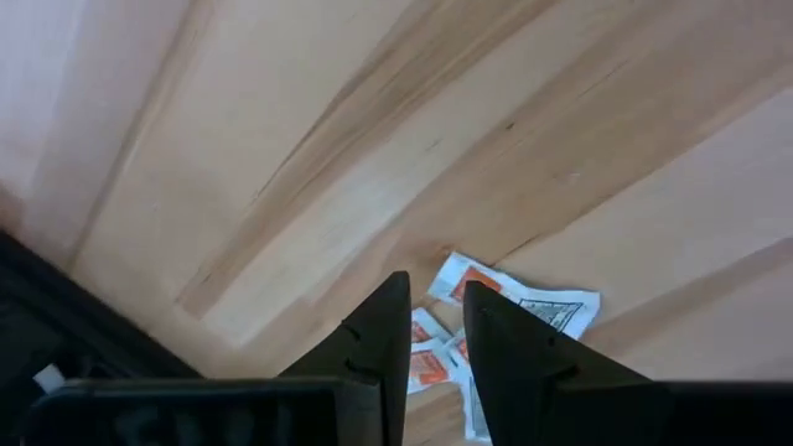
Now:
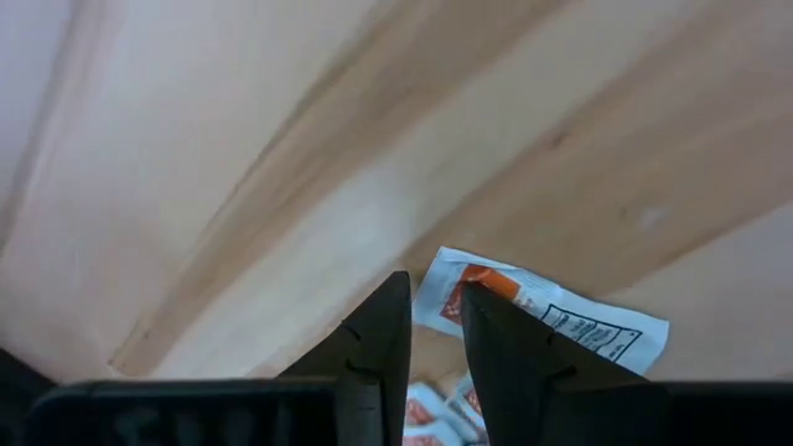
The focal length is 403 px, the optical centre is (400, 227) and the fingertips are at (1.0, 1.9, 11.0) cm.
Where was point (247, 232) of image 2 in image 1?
[289, 195]
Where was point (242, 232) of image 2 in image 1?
[286, 195]
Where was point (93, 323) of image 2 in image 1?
[165, 270]
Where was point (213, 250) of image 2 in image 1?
[264, 209]
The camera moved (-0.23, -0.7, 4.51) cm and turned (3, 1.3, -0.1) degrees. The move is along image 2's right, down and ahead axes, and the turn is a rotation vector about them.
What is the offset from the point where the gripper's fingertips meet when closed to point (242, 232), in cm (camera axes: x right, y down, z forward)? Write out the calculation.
Same point in image 1: (286, 195)
Lens distortion: small
Without the rotation = (286, 195) rotated by (-3, -1.3, 0.1) degrees = (276, 216)
Parallax in x = 276 - 242 = 34 px
Pixels from centre = 276 - 400 = -124 px
Depth = (focal length * move right - pixels from centre * move ahead) / parallax = (403 * (-0.23) - (-124) * 4.51) / 34 = (-92.69 - (-559.24)) / 34 = 466.55 / 34 = 13.7 cm
Right of the camera = (x - centre x) * depth / focal length = (242 - 400) * 13.7 / 403 = -5.4 cm
Down from the camera = (y - centre y) * depth / focal length = (232 - 227) * 13.7 / 403 = 0.2 cm
Offset = (right, down, depth) - fingertips = (-5.4, 0.2, 13.7) - (1.0, 1.9, 11.0) = (-6.4, -1.7, 2.7) cm
Between the fingers? no
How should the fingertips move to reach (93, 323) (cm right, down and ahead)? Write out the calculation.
Same point in image 1: (165, 270)
Lens distortion: small
Without the rotation = (165, 270) rotated by (-3, -1.3, 0.1) degrees = (151, 292)
Parallax in x = 151 - 93 = 58 px
Pixels from centre = 151 - 400 = -249 px
Depth = (focal length * move right - pixels from centre * move ahead) / parallax = (403 * (-0.23) - (-249) * 4.51) / 58 = (-92.69 - (-1122.99)) / 58 = 1030.3 / 58 = 17.8 cm
Right of the camera ~ -13.8 cm
Down from the camera ~ 4.3 cm
Offset = (right, down, depth) - fingertips = (-13.8, 4.3, 17.8) - (1.0, 1.9, 11.0) = (-14.8, 2.4, 6.8) cm
Between the fingers? no
